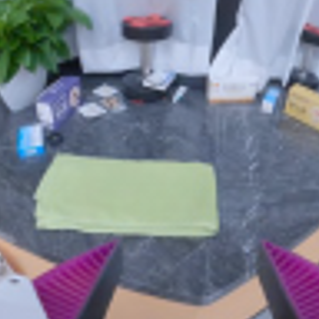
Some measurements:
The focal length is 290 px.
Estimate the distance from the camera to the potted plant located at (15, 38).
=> Close to 26.6 in.
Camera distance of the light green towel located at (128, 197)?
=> It's roughly 24.2 in from the lens.
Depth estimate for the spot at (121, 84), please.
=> The depth is 40.8 in.
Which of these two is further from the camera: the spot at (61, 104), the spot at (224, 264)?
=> It would be the spot at (61, 104).
